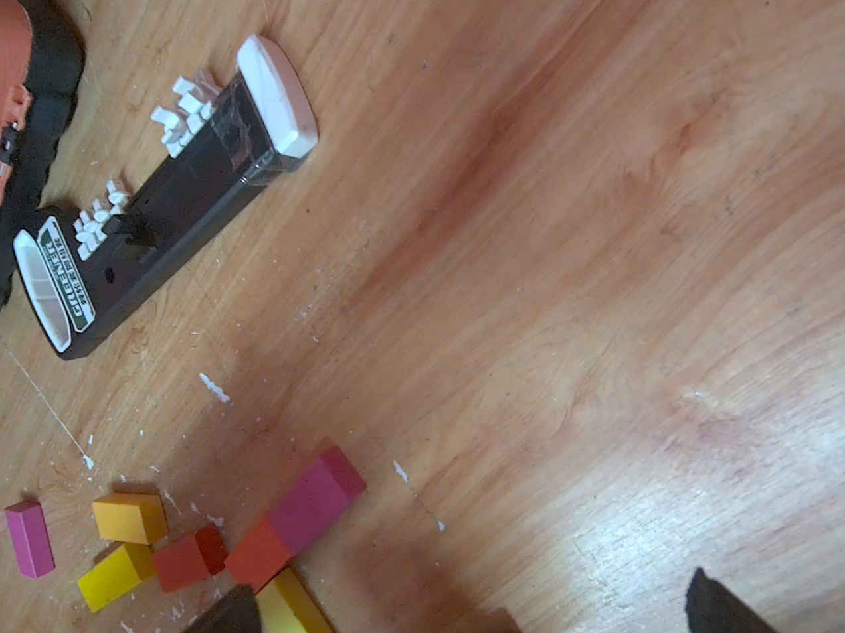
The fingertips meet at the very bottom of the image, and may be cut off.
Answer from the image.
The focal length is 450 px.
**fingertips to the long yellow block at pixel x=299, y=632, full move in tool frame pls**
Left: 10.7 centimeters, down: 17.2 centimeters, forward: 10.7 centimeters.

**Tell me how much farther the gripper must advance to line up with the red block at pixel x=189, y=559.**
14.8 centimeters.

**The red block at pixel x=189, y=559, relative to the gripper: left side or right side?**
Left.

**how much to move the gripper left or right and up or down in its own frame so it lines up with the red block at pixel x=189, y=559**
Left: 19.5 centimeters, down: 16.4 centimeters.

